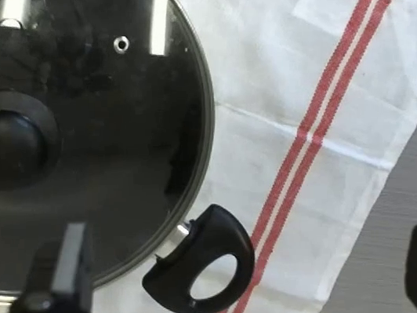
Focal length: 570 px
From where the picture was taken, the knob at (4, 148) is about 28.0 cm away.
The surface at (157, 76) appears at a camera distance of 32.2 cm.
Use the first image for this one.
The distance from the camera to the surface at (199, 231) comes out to 37.0 cm.
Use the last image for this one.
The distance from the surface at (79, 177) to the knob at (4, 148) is 6.0 cm.
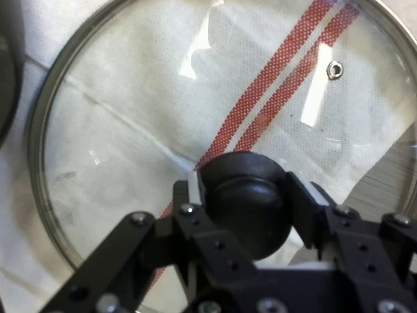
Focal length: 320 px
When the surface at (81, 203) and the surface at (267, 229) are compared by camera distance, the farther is the surface at (81, 203).
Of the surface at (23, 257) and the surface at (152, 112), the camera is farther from the surface at (23, 257).
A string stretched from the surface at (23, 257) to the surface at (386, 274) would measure 22.6 cm.
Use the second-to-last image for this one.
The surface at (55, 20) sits 29.9 cm from the camera.
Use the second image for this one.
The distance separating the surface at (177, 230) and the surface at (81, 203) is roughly 11.6 cm.
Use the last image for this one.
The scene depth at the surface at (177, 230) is 11.7 cm.
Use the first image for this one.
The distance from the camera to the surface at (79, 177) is 33.2 cm.
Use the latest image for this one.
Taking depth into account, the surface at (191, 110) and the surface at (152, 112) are 2.3 cm apart.
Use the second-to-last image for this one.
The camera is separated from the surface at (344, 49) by 45.5 cm.
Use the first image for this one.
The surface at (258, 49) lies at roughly 44.3 cm from the camera.
